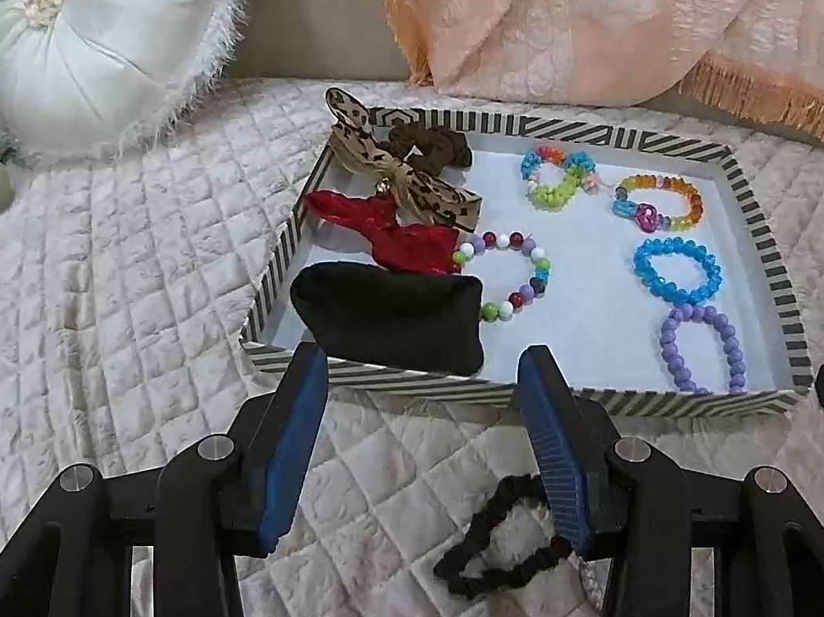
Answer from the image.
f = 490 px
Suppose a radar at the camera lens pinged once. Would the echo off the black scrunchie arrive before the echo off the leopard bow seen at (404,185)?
yes
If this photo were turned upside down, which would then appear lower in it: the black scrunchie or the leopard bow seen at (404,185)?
the leopard bow
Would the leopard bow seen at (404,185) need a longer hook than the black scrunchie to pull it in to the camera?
yes
